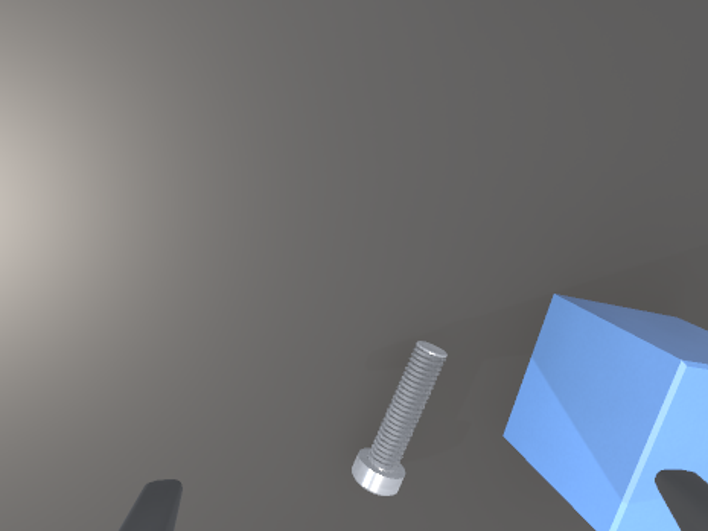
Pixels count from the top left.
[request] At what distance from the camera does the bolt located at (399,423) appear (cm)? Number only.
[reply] 14.0
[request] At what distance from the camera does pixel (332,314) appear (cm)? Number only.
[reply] 13.7
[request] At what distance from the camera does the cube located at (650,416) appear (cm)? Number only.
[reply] 12.1
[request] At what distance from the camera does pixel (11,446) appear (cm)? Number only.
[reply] 12.2
